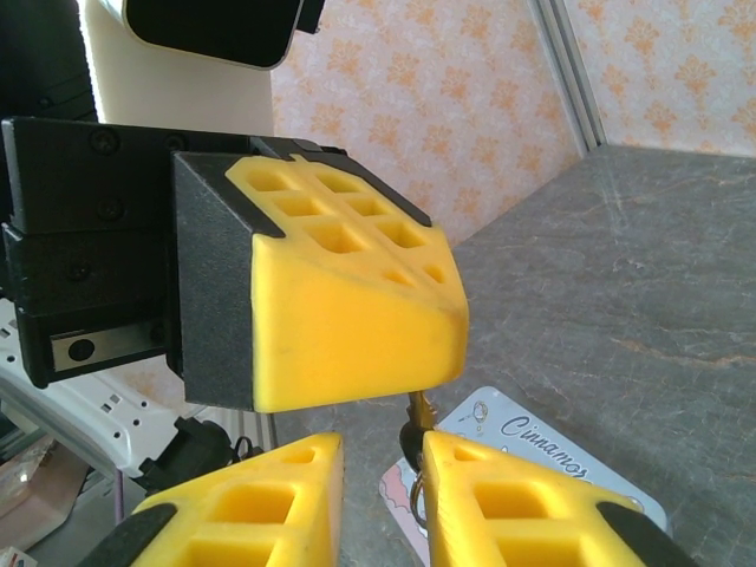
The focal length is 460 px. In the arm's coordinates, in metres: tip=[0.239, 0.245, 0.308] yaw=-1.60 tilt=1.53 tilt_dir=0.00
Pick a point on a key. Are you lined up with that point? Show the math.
Key: at (415, 414)
Where the gripper would land if lowered straight down: (384, 453)
Error right in the picture ≈ 0.008 m
Error up in the picture ≈ 0.005 m
Picture right, in the arm's axes = (cos(yaw), sin(yaw)) = (cos(-1.60), sin(-1.60)) = (-0.029, -1.000)
Picture up, in the arm's axes = (-sin(yaw), cos(yaw)) = (1.000, -0.029)
Move = error right × picture right + error up × picture up = 0.008 × (-0.029, -1.000) + 0.005 × (1.000, -0.029) = (0.005, -0.008) m
New position = tip + move = (0.239, 0.245) + (0.005, -0.008) = (0.244, 0.237) m
Distance to move = √(0.005² + (-0.008)²) = 0.009 m
Lined up (within 0.02 m)? 0.009 < 0.02, so yes
